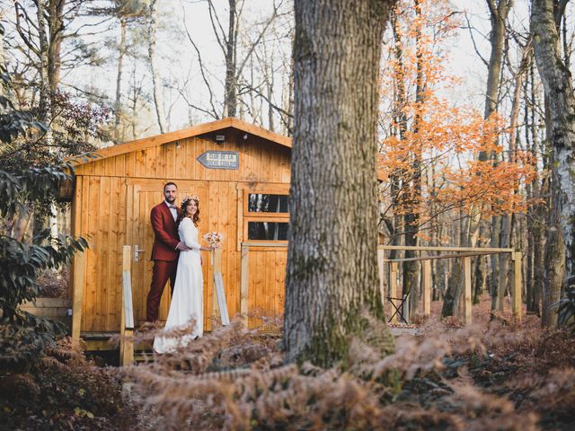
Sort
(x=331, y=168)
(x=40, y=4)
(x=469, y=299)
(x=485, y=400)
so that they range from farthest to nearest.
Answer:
(x=40, y=4)
(x=469, y=299)
(x=331, y=168)
(x=485, y=400)

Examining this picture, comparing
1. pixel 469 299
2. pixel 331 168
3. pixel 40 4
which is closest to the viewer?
pixel 331 168

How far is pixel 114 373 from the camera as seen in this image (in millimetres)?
3850

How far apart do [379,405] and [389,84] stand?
46.5 feet

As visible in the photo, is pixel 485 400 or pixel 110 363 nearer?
pixel 485 400

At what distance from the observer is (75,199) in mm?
9586

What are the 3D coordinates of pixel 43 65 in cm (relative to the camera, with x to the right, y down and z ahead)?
(-637, -391, 1550)

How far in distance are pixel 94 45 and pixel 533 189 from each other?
53.3 ft

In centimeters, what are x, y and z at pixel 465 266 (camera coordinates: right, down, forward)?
(280, 80, 934)

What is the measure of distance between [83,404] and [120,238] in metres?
4.18

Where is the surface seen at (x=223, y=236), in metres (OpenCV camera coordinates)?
(-1.10, 0.36, 10.12)

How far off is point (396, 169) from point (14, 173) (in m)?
10.8

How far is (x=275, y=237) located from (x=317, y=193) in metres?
6.54

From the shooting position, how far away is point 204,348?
12.2 ft

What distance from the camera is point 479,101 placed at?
30.0 metres

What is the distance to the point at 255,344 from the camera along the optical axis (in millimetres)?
4348

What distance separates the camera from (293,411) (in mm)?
2975

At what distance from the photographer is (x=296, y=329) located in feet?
12.5

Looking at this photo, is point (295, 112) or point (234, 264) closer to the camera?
point (295, 112)

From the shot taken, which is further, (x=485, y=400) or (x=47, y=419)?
(x=47, y=419)

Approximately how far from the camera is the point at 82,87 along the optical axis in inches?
866

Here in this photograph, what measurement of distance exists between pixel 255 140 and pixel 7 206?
566 centimetres

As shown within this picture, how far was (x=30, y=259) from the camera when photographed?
5.39 m
